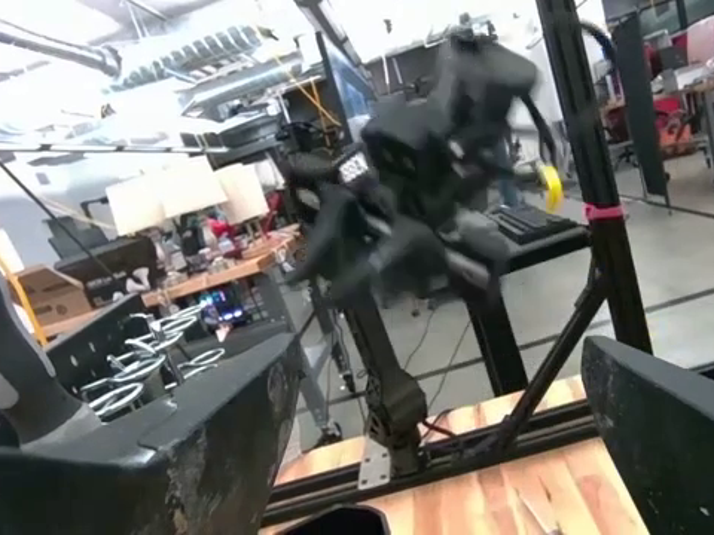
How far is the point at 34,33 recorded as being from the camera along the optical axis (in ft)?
12.883

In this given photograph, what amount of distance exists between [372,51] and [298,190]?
4.855m

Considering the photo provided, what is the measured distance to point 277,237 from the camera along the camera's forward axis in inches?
97.42

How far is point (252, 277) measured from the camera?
7.140ft

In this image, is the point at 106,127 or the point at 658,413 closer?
the point at 658,413

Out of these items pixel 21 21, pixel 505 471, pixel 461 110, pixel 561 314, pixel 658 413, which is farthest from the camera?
pixel 21 21

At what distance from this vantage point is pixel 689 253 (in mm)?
2930

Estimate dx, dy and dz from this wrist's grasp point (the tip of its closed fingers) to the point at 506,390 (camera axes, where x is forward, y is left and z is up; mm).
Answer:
(1164, -385, -313)

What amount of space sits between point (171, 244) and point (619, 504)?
2.157 metres

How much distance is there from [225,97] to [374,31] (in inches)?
64.73

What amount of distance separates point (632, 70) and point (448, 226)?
4.105 metres

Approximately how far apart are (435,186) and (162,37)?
4.941 meters

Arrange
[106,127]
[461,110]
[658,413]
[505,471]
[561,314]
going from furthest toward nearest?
[106,127] → [561,314] → [505,471] → [461,110] → [658,413]

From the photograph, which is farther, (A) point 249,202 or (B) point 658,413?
(A) point 249,202

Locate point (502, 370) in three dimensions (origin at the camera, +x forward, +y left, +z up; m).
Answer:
(1.267, -0.392, -0.279)

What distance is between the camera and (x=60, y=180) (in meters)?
4.952

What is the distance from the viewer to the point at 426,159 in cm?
32.0

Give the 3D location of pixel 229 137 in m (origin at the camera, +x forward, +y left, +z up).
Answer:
(5.175, 1.304, 1.352)

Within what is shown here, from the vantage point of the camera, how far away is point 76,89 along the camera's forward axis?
4767 millimetres

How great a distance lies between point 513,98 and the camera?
338mm

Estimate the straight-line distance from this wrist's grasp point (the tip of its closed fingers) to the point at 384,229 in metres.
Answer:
0.233

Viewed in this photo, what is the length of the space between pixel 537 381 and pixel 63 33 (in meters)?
4.804

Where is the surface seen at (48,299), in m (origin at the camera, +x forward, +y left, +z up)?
(2.349, 1.405, -0.147)

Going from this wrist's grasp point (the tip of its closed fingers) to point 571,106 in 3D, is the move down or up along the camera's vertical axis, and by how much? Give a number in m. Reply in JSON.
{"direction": "up", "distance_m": 0.216}

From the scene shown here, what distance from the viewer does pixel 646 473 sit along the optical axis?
0.260 ft

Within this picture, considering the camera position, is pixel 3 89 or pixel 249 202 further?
pixel 3 89

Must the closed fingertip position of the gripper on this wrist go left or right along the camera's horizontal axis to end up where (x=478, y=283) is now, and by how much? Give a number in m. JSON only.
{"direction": "right", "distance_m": 0.057}
